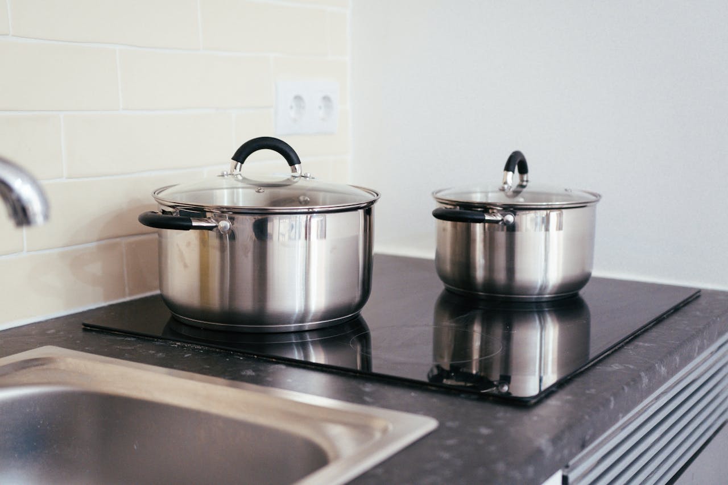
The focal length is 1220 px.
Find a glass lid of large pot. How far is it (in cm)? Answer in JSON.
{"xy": [264, 187], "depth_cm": 139.3}
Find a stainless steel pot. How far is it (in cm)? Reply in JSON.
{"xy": [264, 248], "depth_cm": 132.9}
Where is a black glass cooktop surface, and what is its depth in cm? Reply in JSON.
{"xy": [441, 334], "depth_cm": 138.6}
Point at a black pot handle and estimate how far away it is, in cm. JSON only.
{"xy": [181, 222], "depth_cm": 132.3}
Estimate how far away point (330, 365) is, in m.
1.27
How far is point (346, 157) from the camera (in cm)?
198.4
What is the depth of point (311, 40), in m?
1.87
